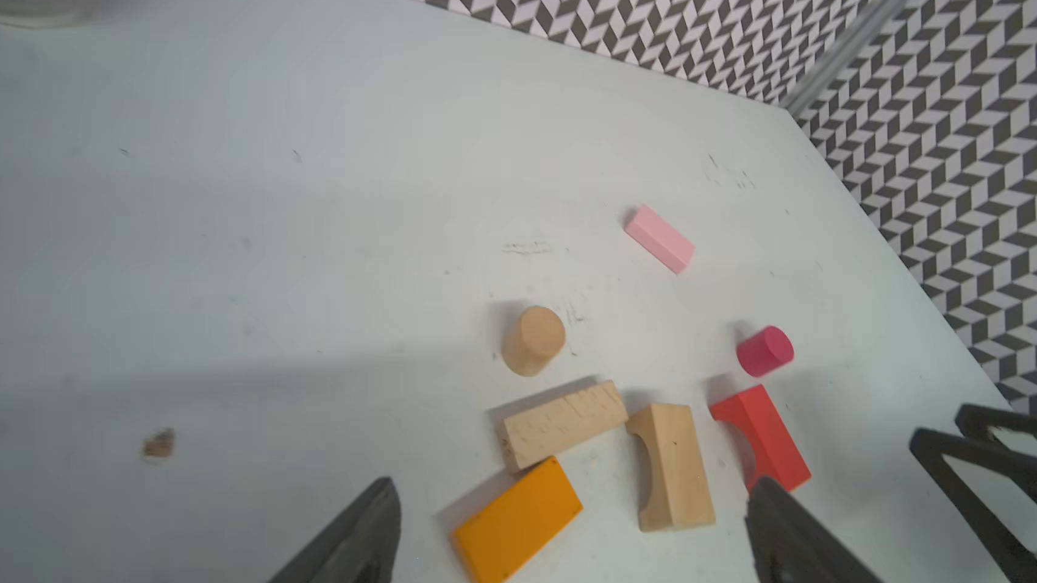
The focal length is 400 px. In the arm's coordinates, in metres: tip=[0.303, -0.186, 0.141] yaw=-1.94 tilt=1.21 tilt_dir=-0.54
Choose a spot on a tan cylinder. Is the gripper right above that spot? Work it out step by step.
Tan cylinder: at (534, 341)
Going straight down, the gripper lands at: (447, 568)
Gap right in the image ~ 0.026 m
Gap up in the image ~ 0.095 m
Image right, in the arm's axes = (cos(yaw), sin(yaw)) = (cos(-1.94), sin(-1.94)) = (-0.361, -0.933)
Image up, in the arm's axes = (-sin(yaw), cos(yaw)) = (0.933, -0.361)
Move = gap right * image right + gap up * image up = 0.026 * (-0.361, -0.933) + 0.095 * (0.933, -0.361) = (0.079, -0.059) m
Goal = tip + move = (0.303, -0.186) + (0.079, -0.059) = (0.382, -0.245) m
Distance to move = sqrt(0.079**2 + (-0.059)**2) = 0.099 m
Lined up (within 0.02 m)? 0.099 >= 0.02, so no
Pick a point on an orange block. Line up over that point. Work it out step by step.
Orange block: at (502, 537)
Going straight down, the gripper lands at: (447, 568)
Gap right in the image ~ 0.021 m
Gap up in the image ~ 0.010 m
Image right, in the arm's axes = (cos(yaw), sin(yaw)) = (cos(-1.94), sin(-1.94)) = (-0.361, -0.933)
Image up, in the arm's axes = (-sin(yaw), cos(yaw)) = (0.933, -0.361)
Move = gap right * image right + gap up * image up = 0.021 * (-0.361, -0.933) + 0.010 * (0.933, -0.361) = (0.002, -0.023) m
Goal = tip + move = (0.303, -0.186) + (0.002, -0.023) = (0.305, -0.209) m
Distance to move = sqrt(0.002**2 + (-0.023)**2) = 0.023 m
Lined up to begin with (within 0.02 m)? 0.023 >= 0.02, so no
